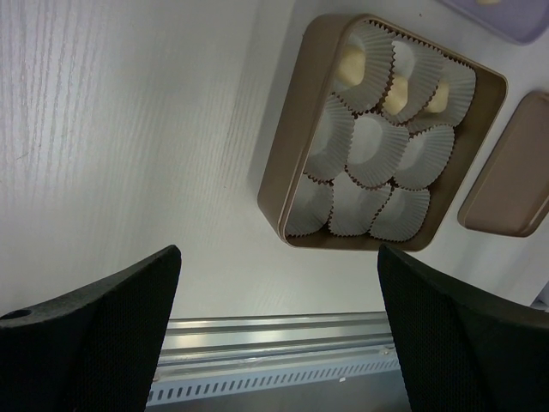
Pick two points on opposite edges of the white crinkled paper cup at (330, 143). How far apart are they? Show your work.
Actual size ≈ 6.7 cm
Endpoints: (320, 179), (343, 103)
Apparent size = √((343 - 320)² + (179 - 103)²) = 79 px
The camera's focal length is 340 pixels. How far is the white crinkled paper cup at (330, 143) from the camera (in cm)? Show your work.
Distance from the camera = focal length · actual size / apparent size = 340 · 6.7 / 79 = 28.8 cm
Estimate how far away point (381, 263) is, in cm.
14.3
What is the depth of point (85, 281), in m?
0.29
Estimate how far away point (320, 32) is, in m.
0.25
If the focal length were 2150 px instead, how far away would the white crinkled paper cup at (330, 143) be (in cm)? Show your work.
Distance from the camera = focal length · actual size / apparent size = 2150 · 6.7 / 79 = 182.3 cm
